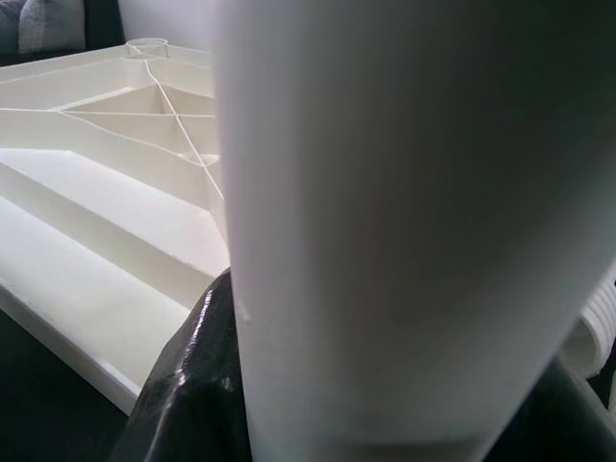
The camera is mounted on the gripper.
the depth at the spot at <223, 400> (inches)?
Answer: 2.2 inches
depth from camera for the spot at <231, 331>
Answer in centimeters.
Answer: 6.2 centimeters
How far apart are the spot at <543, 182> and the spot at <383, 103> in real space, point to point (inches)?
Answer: 0.9 inches
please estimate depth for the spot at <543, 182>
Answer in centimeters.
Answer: 4.8 centimeters
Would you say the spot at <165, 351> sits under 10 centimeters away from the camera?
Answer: yes
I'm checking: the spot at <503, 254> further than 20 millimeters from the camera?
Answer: yes
